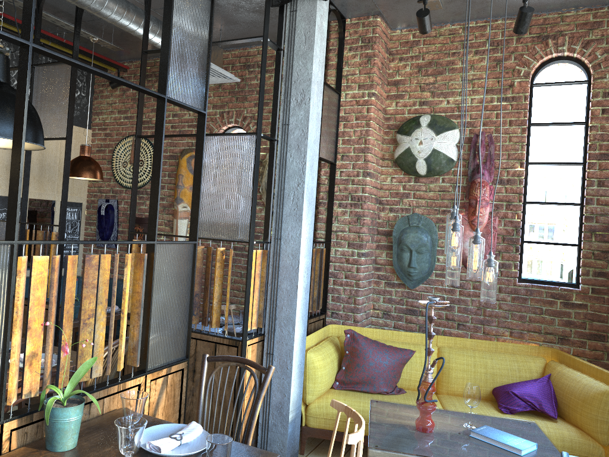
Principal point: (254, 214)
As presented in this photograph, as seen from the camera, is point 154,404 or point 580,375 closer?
point 154,404

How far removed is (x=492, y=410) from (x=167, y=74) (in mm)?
3031

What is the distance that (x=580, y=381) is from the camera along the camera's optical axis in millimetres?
3393

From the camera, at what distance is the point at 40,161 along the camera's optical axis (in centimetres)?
567

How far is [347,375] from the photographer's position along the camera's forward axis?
377 centimetres

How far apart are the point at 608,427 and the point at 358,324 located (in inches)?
68.7

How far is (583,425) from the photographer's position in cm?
325

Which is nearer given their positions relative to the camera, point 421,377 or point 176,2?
point 176,2

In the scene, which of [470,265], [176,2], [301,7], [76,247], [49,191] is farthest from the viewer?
[76,247]

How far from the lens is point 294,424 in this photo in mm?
3345

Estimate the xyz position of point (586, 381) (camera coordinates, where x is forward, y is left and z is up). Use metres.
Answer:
(3.35, -2.12, -1.06)

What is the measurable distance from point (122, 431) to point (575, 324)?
360cm

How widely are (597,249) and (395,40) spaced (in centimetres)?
232

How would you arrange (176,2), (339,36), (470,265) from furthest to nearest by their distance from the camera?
1. (339,36)
2. (470,265)
3. (176,2)

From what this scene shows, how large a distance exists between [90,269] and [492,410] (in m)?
2.92

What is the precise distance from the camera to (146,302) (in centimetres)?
238

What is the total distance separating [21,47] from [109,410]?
57.3 inches

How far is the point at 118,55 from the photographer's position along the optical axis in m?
5.88

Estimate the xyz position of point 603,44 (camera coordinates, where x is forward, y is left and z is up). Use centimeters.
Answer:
(386, -257, 125)

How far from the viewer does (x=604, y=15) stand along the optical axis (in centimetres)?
387

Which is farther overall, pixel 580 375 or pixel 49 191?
pixel 49 191

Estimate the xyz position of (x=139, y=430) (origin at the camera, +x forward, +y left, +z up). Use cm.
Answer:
(155, 34, -64)

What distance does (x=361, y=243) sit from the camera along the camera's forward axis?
4.29 m
